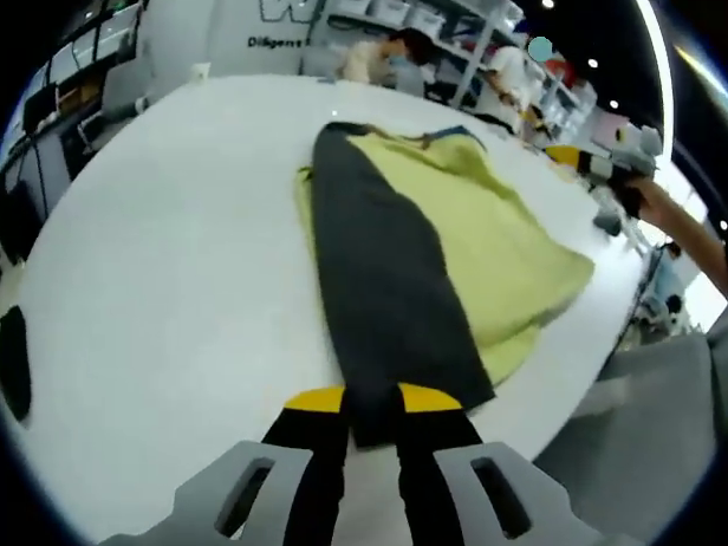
**Question:** What depth does the camera see point (260,371) at in cm?
**Answer:** Around 12.5 centimetres.

**Question:** Depth to point (278,240), please. (in cm)
**Answer:** Maybe 18.7 centimetres.

**Question:** Find the depth of point (216,128). (in cm)
**Answer:** 32.3 centimetres.

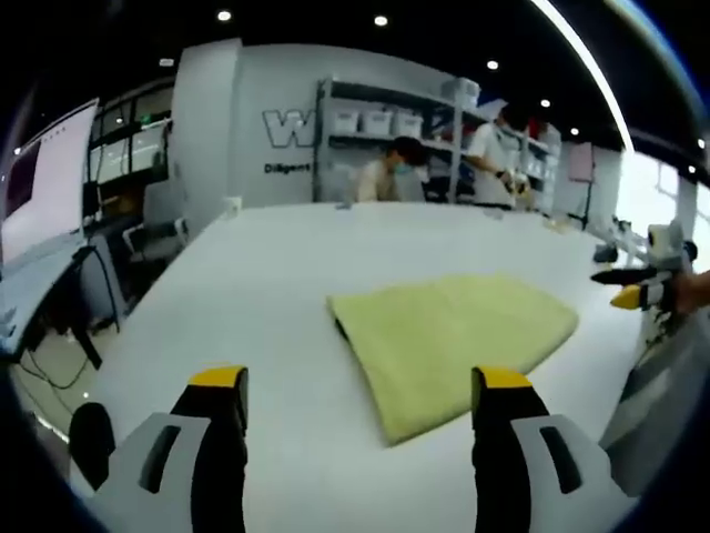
**Question:** What depth does the camera see point (417,144) at in cm?
**Answer:** Around 132.4 centimetres.

**Question:** Depth to point (425,113), please. (in cm)
**Answer:** Maybe 262.4 centimetres.

**Question:** Find the depth of point (219,97). (in cm)
**Answer:** 163.5 centimetres.

